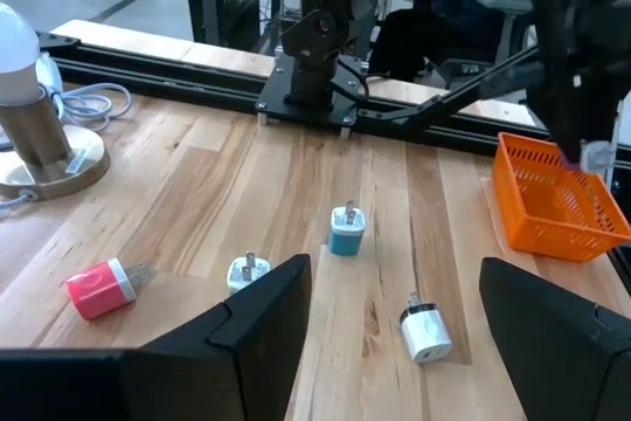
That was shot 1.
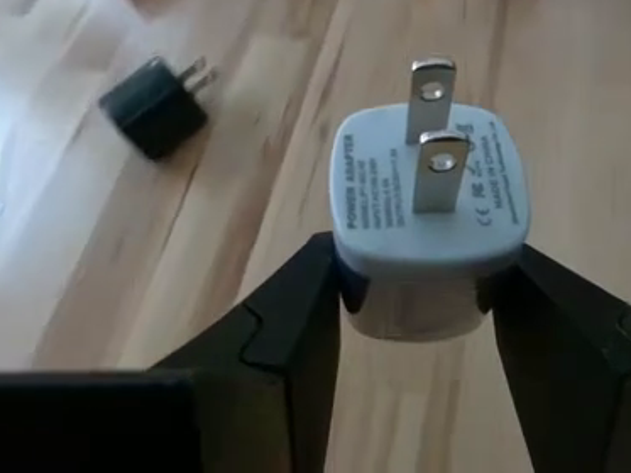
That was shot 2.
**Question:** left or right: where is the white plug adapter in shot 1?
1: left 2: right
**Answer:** 2

